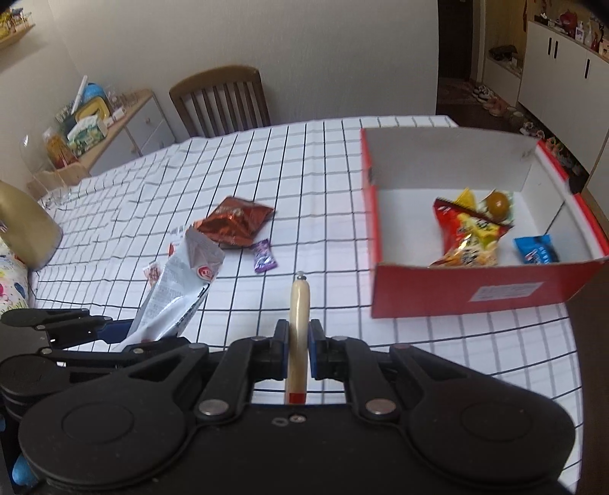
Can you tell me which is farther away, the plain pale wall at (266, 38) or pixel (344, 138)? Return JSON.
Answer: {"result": "plain pale wall at (266, 38)"}
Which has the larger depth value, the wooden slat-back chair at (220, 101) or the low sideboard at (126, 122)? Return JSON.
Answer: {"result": "wooden slat-back chair"}
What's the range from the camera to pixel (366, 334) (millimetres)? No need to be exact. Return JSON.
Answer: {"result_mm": 288}
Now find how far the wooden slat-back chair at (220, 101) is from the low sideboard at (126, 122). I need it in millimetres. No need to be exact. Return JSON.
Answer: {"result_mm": 425}
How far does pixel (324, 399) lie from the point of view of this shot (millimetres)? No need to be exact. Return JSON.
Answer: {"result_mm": 257}
